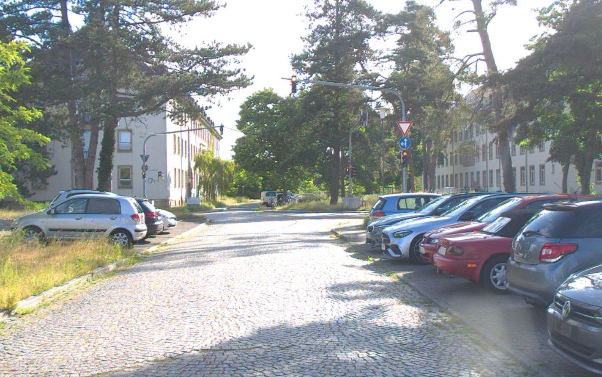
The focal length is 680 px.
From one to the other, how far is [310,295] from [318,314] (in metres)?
1.63

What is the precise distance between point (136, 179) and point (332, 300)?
198 feet

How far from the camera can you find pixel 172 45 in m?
44.0

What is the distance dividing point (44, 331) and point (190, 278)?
178 inches

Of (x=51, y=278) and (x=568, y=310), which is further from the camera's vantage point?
(x=51, y=278)

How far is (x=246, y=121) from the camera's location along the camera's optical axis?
249 ft

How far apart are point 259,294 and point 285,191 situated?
68.3 metres

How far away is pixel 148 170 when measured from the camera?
6798 cm

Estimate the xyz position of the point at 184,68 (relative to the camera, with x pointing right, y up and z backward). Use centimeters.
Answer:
(-685, 665, -3995)

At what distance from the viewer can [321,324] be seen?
8.04 metres

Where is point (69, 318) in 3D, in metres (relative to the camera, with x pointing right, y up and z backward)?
(-2.98, -1.59, -8.76)

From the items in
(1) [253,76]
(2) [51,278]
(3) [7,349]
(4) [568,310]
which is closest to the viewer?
(4) [568,310]

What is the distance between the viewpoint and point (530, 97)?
816 inches

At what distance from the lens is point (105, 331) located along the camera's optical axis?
25.5ft

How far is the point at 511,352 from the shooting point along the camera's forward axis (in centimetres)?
692

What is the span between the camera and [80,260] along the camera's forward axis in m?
13.3

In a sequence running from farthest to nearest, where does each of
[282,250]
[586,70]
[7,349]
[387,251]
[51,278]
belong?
[586,70] → [282,250] → [387,251] → [51,278] → [7,349]

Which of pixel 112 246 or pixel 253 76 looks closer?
pixel 112 246

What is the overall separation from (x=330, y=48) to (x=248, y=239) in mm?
41634

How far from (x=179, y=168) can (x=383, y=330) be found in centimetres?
6952

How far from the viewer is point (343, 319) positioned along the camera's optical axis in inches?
331

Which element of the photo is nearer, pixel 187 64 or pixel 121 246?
pixel 121 246

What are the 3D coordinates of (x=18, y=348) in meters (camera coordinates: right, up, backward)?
(-2.93, -1.58, -7.06)
